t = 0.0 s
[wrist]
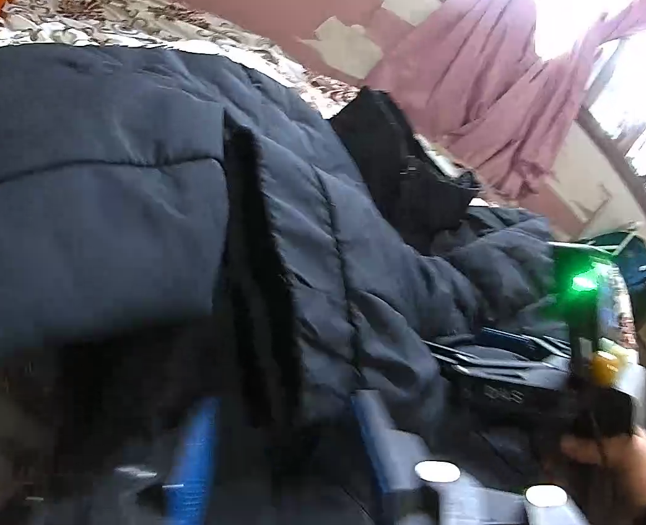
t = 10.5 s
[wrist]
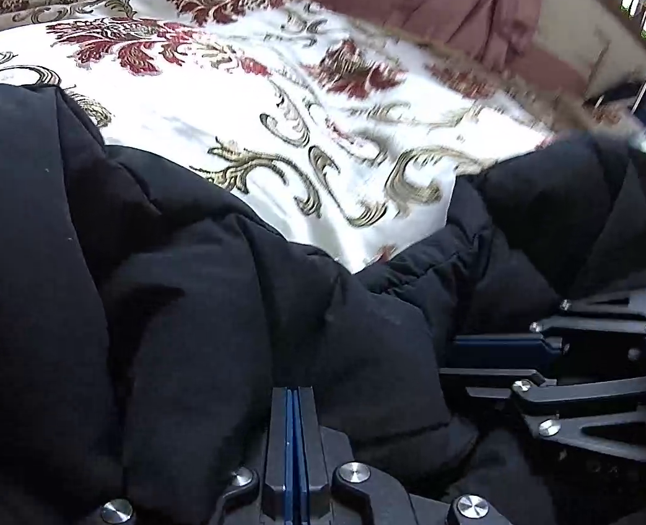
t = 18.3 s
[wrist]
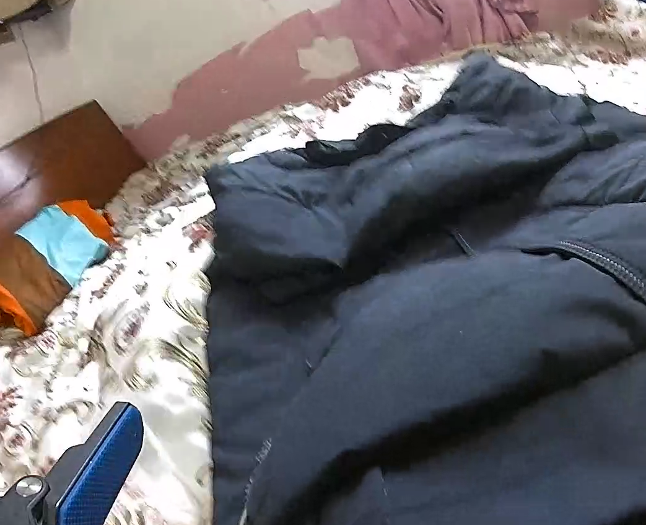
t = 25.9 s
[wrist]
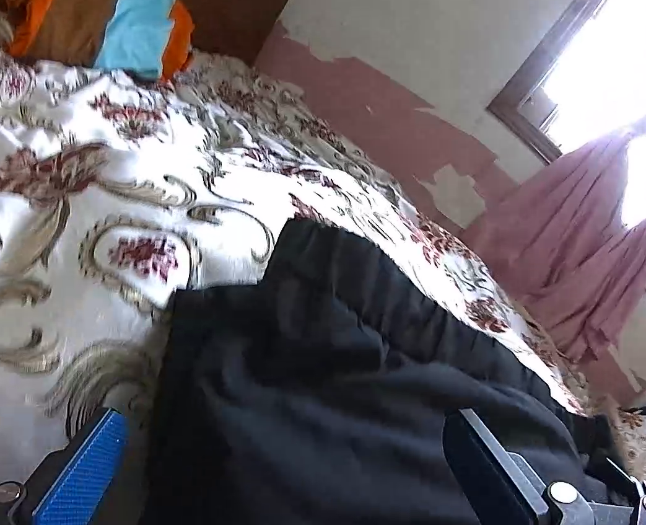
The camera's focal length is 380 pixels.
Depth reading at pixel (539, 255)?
Around 1.146m.

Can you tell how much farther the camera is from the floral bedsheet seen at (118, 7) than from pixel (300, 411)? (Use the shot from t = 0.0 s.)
Around 0.633m.

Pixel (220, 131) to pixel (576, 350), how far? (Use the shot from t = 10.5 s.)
Around 0.207m.

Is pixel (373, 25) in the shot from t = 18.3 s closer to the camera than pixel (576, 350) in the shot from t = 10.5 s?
No.

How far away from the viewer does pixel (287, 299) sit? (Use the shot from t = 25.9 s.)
Around 0.157m.

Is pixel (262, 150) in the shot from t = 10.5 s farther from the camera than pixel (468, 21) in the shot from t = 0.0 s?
No.

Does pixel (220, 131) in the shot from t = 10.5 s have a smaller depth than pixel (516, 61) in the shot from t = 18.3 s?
Yes.

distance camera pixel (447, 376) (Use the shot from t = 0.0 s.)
Around 0.203m.

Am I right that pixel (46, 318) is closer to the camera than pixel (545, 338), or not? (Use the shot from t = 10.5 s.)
Yes.

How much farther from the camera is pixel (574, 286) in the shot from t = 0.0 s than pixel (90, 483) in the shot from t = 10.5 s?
0.114m.

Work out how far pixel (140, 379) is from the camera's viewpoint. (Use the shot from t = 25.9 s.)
Around 0.143m.

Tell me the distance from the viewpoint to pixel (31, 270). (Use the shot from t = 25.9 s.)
Around 0.147m.

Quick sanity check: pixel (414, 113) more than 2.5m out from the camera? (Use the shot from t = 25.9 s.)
No.

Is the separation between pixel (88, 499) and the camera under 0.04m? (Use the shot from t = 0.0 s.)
No.

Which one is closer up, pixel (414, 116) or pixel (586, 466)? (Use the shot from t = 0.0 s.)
Pixel (586, 466).

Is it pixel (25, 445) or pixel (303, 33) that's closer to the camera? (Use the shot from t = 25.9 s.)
Pixel (25, 445).

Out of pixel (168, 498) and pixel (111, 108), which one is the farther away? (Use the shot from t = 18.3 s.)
Pixel (111, 108).

